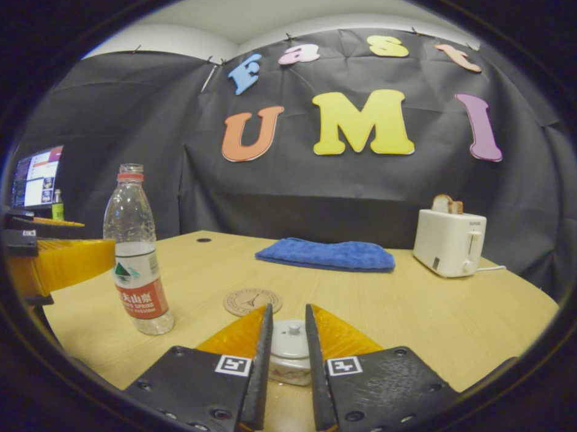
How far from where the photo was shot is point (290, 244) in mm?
658

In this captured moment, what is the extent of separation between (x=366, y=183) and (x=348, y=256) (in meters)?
0.313

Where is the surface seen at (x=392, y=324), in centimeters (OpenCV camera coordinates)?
(14.8, 16.9, 21.6)

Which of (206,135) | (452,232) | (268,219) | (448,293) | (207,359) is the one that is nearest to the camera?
(207,359)

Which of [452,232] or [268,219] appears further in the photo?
[268,219]

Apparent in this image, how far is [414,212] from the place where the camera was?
1.944 feet

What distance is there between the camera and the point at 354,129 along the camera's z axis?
2.195 feet

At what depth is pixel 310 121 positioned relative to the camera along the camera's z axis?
765 mm

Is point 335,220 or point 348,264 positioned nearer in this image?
point 348,264

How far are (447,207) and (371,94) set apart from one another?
0.571 metres

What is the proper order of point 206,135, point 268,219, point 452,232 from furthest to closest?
point 206,135 → point 268,219 → point 452,232

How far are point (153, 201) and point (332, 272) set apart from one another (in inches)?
39.56

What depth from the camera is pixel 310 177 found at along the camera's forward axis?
765 mm

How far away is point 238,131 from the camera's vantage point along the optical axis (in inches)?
36.92

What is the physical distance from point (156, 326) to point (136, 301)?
0.148ft

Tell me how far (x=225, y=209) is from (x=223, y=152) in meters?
0.341

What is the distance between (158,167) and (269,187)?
2.200 ft

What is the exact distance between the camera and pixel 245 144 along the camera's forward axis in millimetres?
914

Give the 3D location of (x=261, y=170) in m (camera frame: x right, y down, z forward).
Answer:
(-0.115, -0.231, 0.868)

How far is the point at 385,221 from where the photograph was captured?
64.9cm

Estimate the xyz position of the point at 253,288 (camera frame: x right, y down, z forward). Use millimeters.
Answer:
(-64, 152, 348)

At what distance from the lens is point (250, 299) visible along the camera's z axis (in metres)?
0.300
